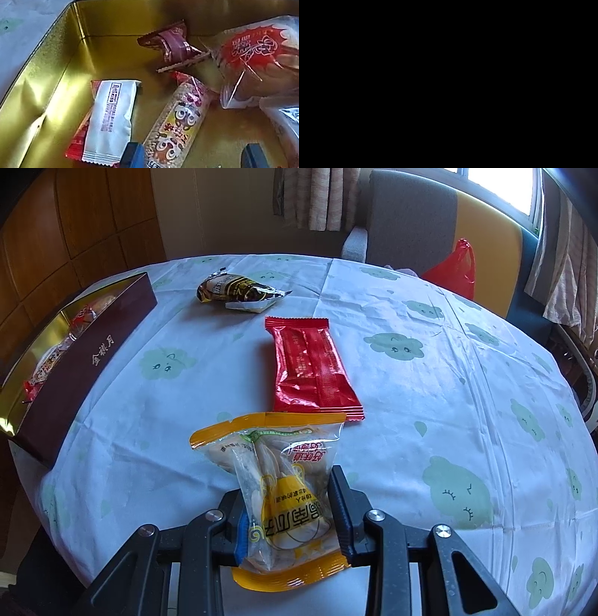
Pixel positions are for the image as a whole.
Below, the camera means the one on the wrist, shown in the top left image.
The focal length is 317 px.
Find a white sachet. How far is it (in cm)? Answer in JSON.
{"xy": [112, 121], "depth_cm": 24.0}
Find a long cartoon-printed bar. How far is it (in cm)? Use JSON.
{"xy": [177, 131], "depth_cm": 22.2}
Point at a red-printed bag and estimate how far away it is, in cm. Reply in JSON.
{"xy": [277, 64], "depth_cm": 24.5}
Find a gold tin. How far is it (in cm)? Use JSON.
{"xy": [30, 90], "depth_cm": 25.3}
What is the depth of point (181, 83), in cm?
26.1
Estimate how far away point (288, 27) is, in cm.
26.3
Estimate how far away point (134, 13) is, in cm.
33.4
